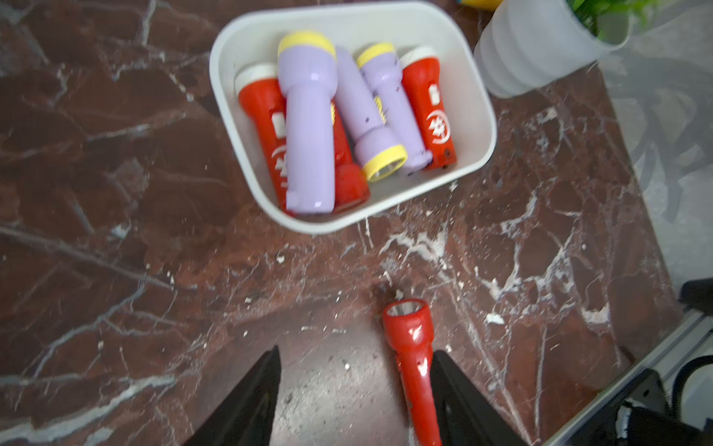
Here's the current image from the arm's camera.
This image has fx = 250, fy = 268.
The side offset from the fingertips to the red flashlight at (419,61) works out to 3 inches to the right.
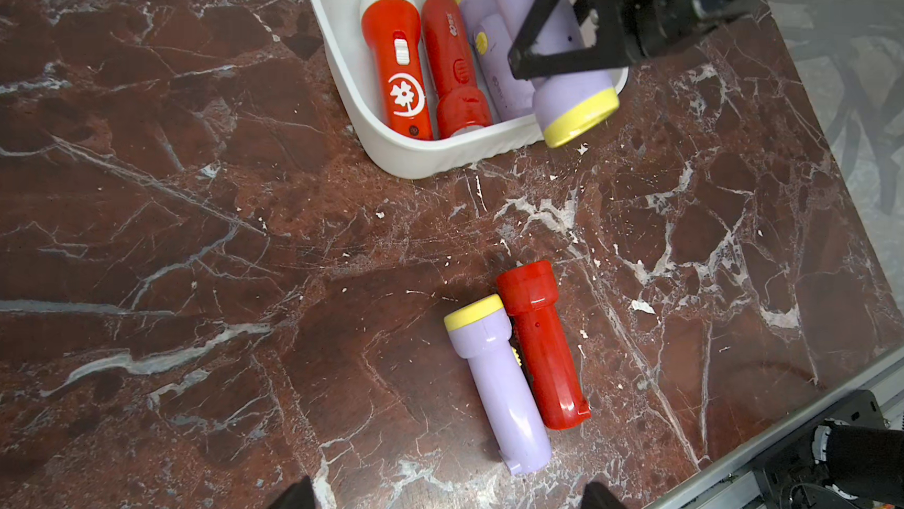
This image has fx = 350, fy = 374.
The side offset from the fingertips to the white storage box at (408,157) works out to 1 inch to the left.
